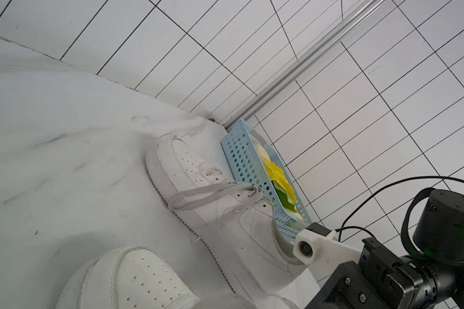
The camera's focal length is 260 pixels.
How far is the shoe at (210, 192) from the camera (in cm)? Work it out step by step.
Actual size: about 26.2 cm
Edge pixels: (166, 135), (283, 287)
Apparent size = sqrt((283 - 166)^2 + (287 - 135)^2) = 192 px
Distance from the camera = focal length * actual size / apparent size = 260 * 26.2 / 192 = 35.5 cm
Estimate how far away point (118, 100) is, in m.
0.399
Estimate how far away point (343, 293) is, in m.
0.236
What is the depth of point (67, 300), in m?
0.182
